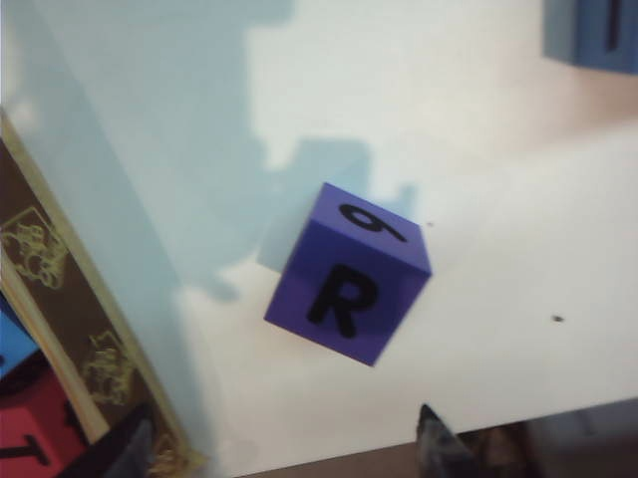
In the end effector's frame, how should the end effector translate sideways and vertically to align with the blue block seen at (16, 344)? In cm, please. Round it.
left by 13, down by 6
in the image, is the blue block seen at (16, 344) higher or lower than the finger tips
higher
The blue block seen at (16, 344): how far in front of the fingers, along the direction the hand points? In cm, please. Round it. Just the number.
9
